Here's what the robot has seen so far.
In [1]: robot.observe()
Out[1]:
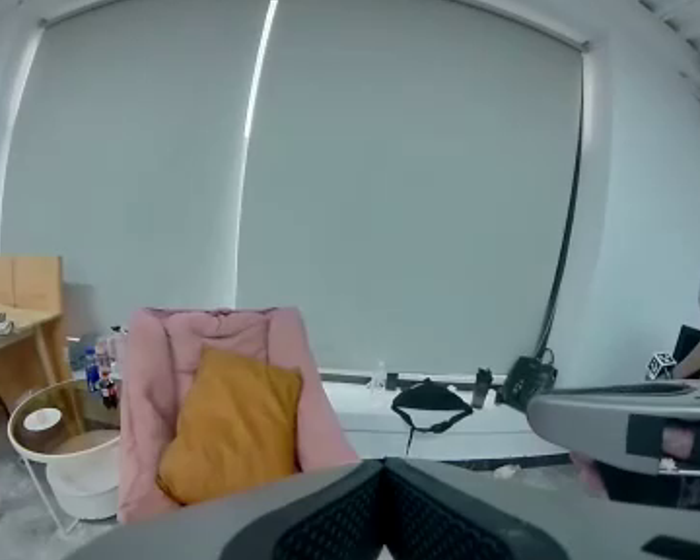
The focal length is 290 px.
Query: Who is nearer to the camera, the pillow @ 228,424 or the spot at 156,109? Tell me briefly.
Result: Pretty sure it's the pillow @ 228,424.
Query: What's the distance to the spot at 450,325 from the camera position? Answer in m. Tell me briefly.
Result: Around 1.50 meters.
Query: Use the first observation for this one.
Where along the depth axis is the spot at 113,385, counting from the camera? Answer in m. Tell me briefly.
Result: Looks like 0.94 meters.
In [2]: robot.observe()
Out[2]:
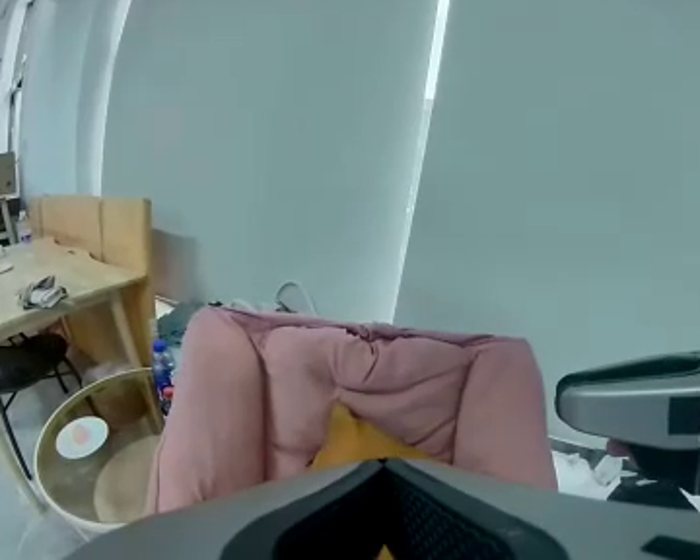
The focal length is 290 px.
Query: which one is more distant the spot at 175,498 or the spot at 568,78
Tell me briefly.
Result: My answer is the spot at 568,78.
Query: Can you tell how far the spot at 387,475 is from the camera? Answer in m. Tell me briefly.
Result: 0.09 meters from the camera.
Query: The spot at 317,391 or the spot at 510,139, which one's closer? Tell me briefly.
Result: Should be the spot at 317,391.
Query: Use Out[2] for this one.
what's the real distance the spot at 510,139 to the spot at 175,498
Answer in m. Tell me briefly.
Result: Around 0.96 meters, point to point.
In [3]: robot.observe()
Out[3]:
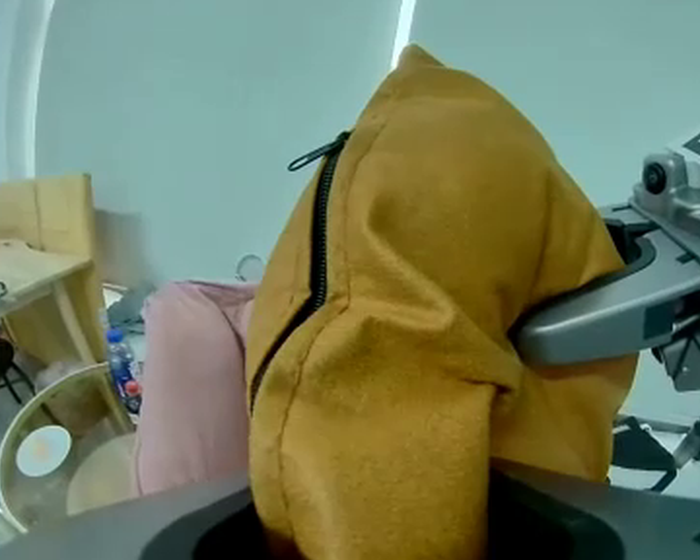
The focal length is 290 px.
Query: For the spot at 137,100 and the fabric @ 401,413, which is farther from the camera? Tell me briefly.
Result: The spot at 137,100 is farther.
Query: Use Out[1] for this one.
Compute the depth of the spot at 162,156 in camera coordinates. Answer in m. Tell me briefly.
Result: About 1.31 meters from the camera.
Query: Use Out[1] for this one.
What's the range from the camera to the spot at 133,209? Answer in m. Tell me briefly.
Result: The camera is 1.33 meters from the spot at 133,209.
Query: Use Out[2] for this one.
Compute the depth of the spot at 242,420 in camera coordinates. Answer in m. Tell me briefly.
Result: Maybe 0.41 meters.
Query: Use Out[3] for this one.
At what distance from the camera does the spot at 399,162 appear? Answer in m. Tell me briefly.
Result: 0.11 meters from the camera.
